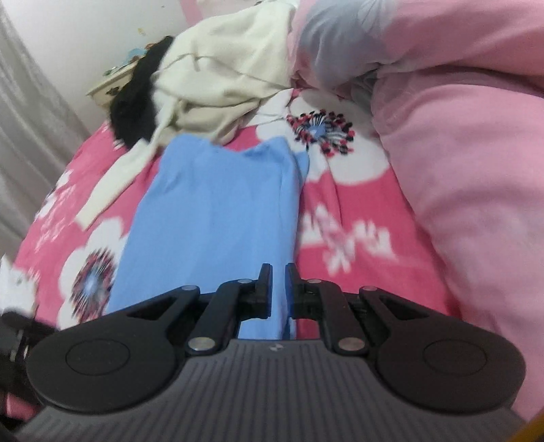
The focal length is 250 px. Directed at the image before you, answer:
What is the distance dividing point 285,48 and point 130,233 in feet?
1.31

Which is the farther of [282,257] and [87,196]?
[87,196]

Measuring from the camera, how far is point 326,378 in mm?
47

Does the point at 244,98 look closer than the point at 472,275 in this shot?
No

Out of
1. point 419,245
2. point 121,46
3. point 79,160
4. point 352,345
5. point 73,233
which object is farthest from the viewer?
point 121,46

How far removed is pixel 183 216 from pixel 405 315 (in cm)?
28.1

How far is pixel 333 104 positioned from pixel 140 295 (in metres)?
0.38

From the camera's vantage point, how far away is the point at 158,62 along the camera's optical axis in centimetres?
42.5

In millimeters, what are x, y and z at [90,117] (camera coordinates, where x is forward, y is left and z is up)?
(1129, 1120, 600)

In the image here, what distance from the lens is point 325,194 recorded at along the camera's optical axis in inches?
10.56

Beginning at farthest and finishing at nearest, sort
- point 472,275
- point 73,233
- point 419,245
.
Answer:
1. point 73,233
2. point 419,245
3. point 472,275

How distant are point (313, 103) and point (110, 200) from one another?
389mm

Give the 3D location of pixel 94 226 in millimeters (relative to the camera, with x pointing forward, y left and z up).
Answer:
(361, 319, -15)

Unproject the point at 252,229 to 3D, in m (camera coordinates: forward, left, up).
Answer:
(0.260, 0.026, -0.012)

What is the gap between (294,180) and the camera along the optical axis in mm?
268

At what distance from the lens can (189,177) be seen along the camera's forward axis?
1.051ft

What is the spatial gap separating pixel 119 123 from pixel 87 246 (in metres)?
0.25

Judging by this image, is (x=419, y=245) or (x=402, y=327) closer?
(x=402, y=327)

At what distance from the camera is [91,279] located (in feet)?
0.96

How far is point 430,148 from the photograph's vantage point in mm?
157

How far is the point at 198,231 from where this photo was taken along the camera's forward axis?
11.14 inches

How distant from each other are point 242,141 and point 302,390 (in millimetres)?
404

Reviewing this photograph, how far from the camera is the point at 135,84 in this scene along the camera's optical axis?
41.9 cm
